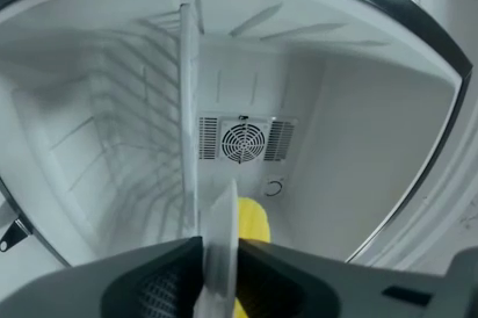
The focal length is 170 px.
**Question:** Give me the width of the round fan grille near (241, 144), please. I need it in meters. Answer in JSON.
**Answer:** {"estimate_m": 0.082}

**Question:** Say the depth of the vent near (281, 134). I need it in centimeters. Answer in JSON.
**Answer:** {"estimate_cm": 33.3}

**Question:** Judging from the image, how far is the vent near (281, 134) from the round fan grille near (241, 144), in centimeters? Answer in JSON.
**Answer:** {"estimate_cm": 8.2}

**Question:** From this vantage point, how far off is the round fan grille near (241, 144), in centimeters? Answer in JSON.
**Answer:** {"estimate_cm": 32.8}

